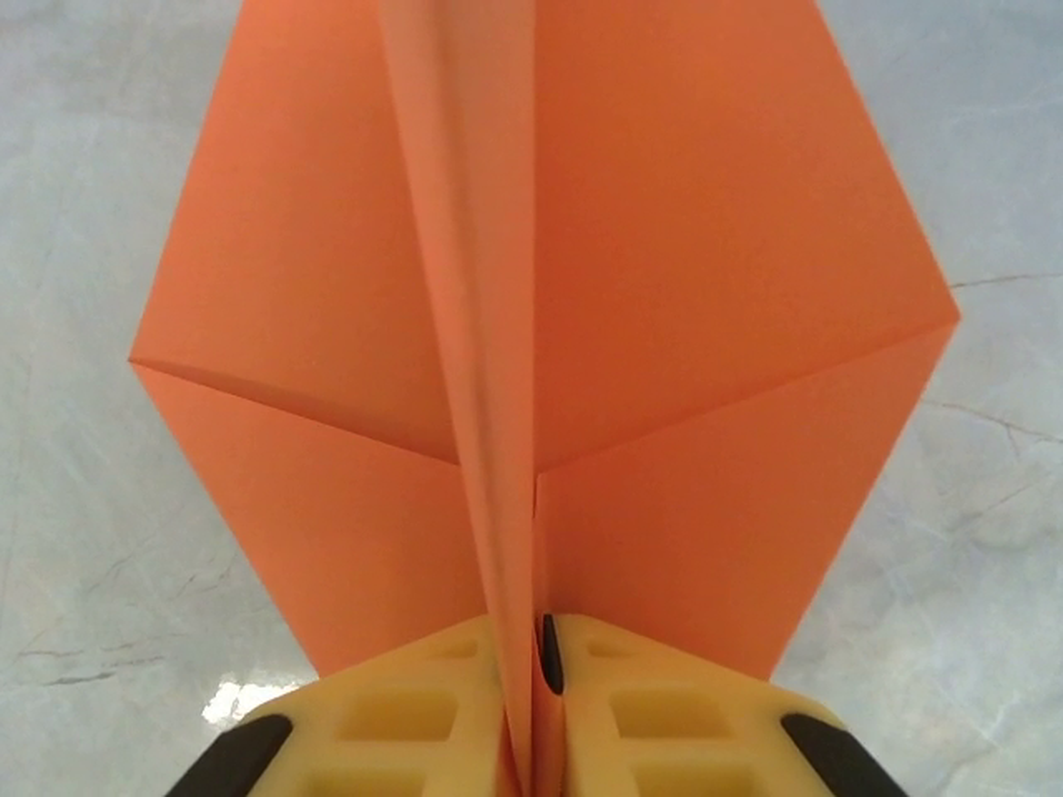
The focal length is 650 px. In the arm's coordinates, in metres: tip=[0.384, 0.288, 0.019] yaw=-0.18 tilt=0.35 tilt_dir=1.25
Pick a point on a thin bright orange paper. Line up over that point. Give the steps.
Thin bright orange paper: at (552, 308)
Spot straight below the gripper: (534, 646)
Offset right in the picture: about 0.003 m
Offset up in the picture: about 0.047 m
Picture right, in the arm's axes = (cos(yaw), sin(yaw)) = (cos(-0.18), sin(-0.18)) = (0.984, -0.179)
Picture up, in the arm's axes = (-sin(yaw), cos(yaw)) = (0.179, 0.984)
Move = offset right * picture right + offset up * picture up = 0.003 * (0.984, -0.179) + 0.047 * (0.179, 0.984) = (0.011, 0.046) m
Goal = tip + move = (0.384, 0.288) + (0.011, 0.046) = (0.395, 0.334) m
Length of the move = sqrt(0.011^2 + 0.046^2) = 0.047 m
Lined up already (within 0.02 m)? 0.047 >= 0.02, so no
